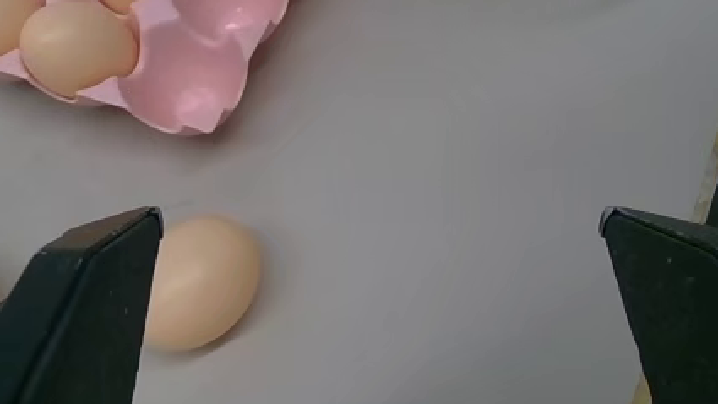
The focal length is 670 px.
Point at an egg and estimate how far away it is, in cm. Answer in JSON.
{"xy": [206, 279], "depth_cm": 20.7}
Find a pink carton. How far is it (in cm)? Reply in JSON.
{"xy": [203, 34], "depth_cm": 27.5}
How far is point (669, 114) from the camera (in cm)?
26.3
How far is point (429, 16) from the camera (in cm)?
30.0
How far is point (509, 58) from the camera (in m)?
0.283
